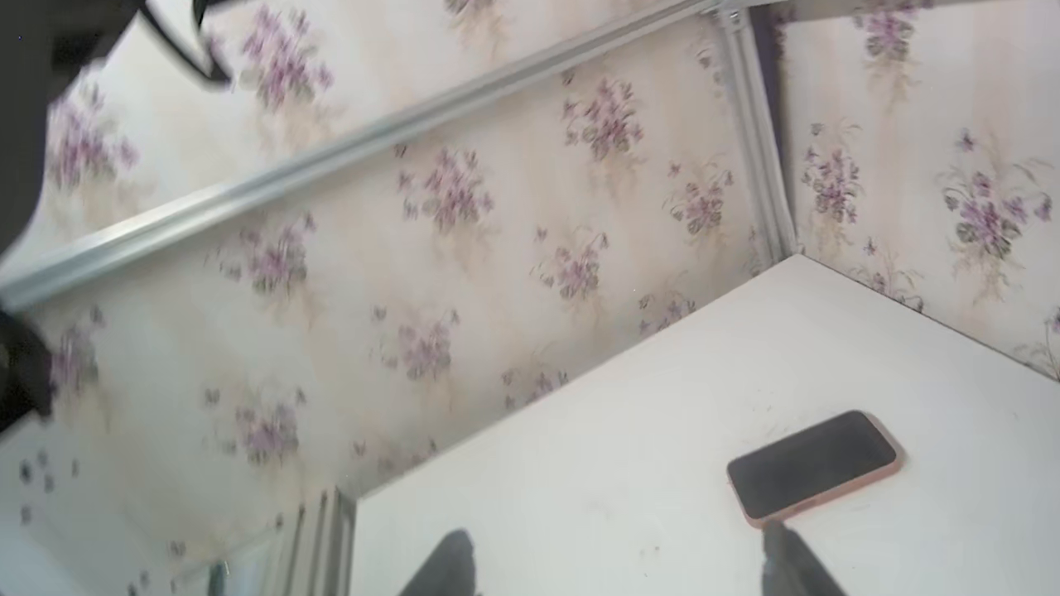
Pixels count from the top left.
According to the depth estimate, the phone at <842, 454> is 527 millimeters from the camera.
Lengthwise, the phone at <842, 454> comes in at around 152 millimeters.
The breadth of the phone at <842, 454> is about 68 millimeters.
